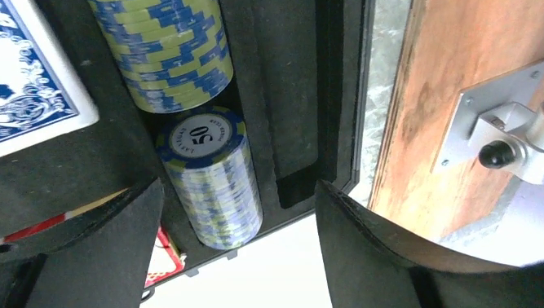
From the camera, how far is pixel [184, 305], in centimetres?
Answer: 34.3 cm
From the camera, how far is pixel [488, 32], in centimetres?
Answer: 26.0 cm
From the camera, how far is pixel [455, 247], in centimetres?
Answer: 60.6 cm
From the camera, how far is pixel [488, 139], in centimetres?
Answer: 31.3 cm
From the camera, how far is pixel [234, 164], in centimetres?
Answer: 14.7 cm
